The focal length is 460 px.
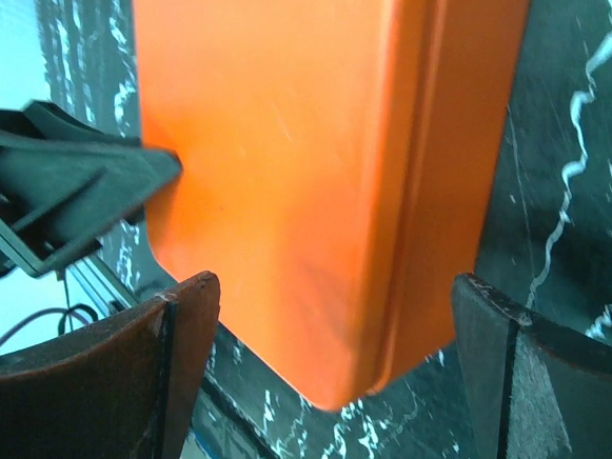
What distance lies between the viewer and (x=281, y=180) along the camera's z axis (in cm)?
17.0

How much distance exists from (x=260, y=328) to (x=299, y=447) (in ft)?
0.566

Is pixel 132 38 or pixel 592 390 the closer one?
pixel 592 390

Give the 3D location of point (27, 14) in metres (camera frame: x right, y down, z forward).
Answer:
(-0.347, -0.271, 0.611)

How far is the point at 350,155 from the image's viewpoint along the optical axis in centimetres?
13.7

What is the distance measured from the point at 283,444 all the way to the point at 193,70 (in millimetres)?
271

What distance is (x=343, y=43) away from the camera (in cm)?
13.0

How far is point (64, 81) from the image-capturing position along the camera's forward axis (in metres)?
0.570

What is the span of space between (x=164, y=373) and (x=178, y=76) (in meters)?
0.156

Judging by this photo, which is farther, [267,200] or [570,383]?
[267,200]

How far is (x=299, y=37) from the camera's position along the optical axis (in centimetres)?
14.7

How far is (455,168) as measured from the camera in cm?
15.6

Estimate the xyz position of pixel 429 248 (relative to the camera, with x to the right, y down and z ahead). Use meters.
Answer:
(0.044, 0.007, 0.158)

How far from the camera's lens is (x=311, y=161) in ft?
0.502

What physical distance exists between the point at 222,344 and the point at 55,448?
0.325m

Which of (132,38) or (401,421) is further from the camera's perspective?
(132,38)

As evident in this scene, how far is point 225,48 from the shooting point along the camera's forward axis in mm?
185

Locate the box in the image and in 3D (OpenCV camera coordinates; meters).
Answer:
(310, 130), at (0.002, -0.032, 0.150)
